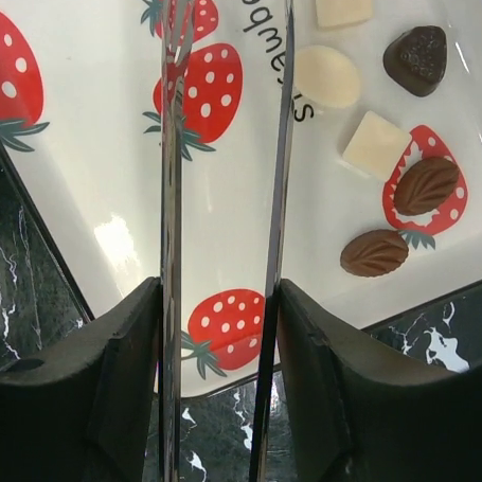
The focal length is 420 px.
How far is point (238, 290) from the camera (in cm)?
24.6
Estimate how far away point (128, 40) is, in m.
0.226
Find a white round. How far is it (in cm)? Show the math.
Location: (326, 76)
Opposite edges: (295, 77), (359, 77)
Span in the image = 359 - 295 = 64 px
True span ≈ 3.4 cm
Distance from the camera = focal length · true span / span in the image = 420 · 3.4 / 64 = 22.3 cm
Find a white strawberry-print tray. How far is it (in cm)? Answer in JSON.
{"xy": [91, 167], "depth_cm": 23.9}
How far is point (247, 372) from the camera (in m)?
0.243
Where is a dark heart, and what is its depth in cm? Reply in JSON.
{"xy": [414, 58], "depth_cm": 20.8}
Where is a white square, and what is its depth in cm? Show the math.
Location: (375, 145)
Opposite edges: (362, 171), (390, 122)
Span in the image = √((390 - 362)² + (171 - 122)²) = 56 px
True span ≈ 2.7 cm
Distance from the camera = focal length · true span / span in the image = 420 · 2.7 / 56 = 20.2 cm
